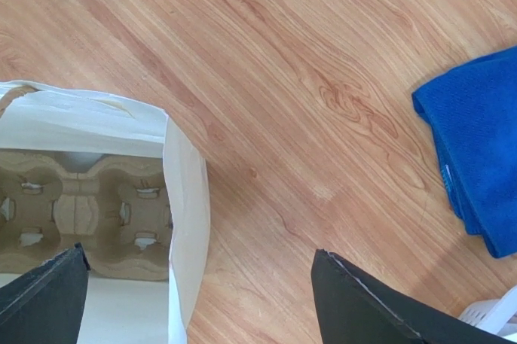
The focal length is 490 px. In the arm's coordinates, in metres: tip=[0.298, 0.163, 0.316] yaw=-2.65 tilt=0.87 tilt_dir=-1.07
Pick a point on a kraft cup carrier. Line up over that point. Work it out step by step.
Kraft cup carrier: pixel (63, 211)
Spot straight below the gripper: (206, 218)
Offset right in the picture ~ -0.110 m
Offset up in the picture ~ 0.009 m
Picture right, in the arm's axes = (cos(yaw), sin(yaw)) = (cos(-2.65), sin(-2.65)) = (-0.882, -0.472)
Picture up, in the arm's axes = (-sin(yaw), cos(yaw)) = (0.472, -0.882)
Move = offset right * picture right + offset up * picture up = -0.110 * (-0.882, -0.472) + 0.009 * (0.472, -0.882) = (0.101, 0.044) m
New position = tip + move = (0.298, 0.163) + (0.101, 0.044) = (0.399, 0.207) m
Distance to move = sqrt(0.101**2 + 0.044**2) = 0.110 m
Lined up to begin with (within 0.02 m)? 0.110 >= 0.02, so no
